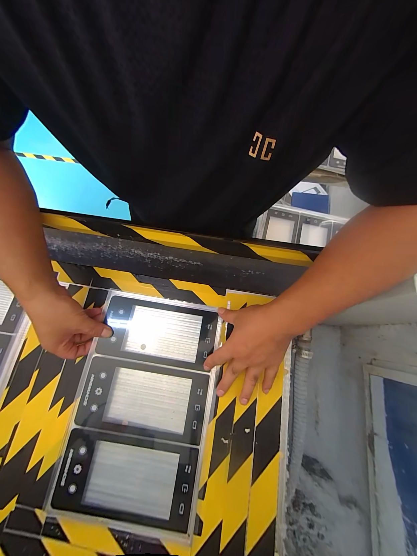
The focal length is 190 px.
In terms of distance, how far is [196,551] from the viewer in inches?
10.67

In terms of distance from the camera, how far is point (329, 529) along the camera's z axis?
1.398ft

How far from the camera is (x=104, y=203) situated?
59.7cm

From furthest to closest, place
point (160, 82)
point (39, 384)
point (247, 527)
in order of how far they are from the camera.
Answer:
point (39, 384) > point (247, 527) > point (160, 82)

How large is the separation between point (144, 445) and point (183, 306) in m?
0.23

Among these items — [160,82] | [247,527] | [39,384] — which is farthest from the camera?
[39,384]

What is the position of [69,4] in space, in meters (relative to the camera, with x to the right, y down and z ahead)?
(-0.095, -0.187, 0.132)

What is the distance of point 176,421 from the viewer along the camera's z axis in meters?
0.31

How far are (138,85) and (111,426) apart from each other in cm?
43.7

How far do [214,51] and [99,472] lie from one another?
0.51 metres

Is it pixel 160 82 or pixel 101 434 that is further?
pixel 101 434

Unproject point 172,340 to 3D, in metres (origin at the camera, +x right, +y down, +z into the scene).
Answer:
(-0.064, 0.113, 0.348)

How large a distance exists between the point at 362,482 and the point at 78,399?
637mm

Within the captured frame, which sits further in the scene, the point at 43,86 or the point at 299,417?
the point at 299,417

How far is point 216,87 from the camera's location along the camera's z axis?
0.515 feet

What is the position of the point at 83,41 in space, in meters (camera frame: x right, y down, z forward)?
(-0.095, -0.180, 0.147)

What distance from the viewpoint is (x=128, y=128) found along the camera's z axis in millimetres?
200

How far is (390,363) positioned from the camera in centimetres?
41.1

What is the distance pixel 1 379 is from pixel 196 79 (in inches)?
20.06

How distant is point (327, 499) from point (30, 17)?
0.82 metres

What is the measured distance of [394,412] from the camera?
15.32 inches

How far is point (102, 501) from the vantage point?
0.28 metres

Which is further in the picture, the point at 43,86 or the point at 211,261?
the point at 211,261
